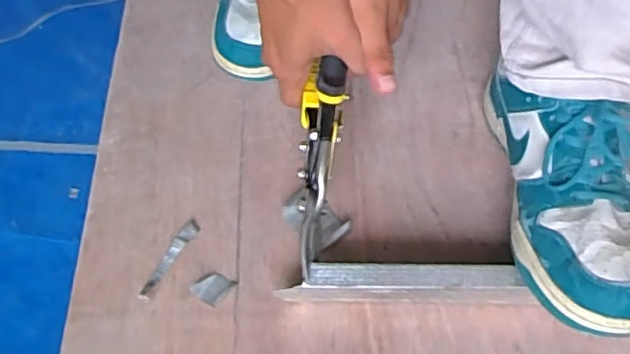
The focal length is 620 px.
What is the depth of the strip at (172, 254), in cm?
51.2
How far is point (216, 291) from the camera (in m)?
0.500
